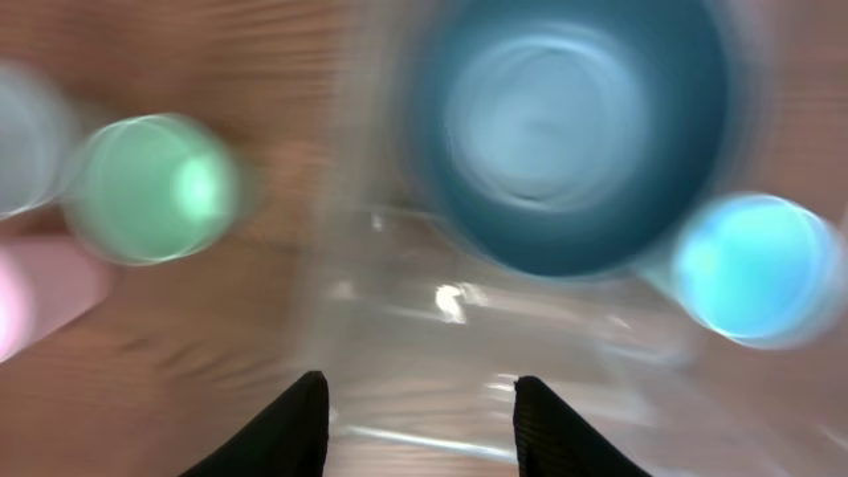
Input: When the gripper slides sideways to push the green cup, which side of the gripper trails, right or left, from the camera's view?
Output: right
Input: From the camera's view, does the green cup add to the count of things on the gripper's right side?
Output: no
